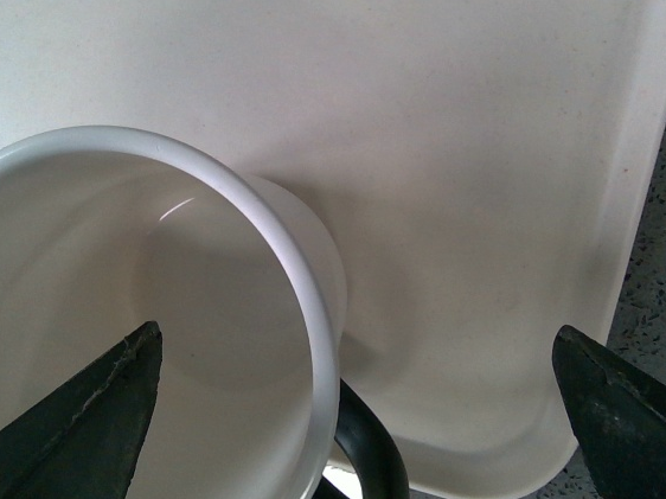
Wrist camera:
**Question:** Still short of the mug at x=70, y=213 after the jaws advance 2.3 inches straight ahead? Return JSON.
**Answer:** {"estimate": false}

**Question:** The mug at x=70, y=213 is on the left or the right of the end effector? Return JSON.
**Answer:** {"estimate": "left"}

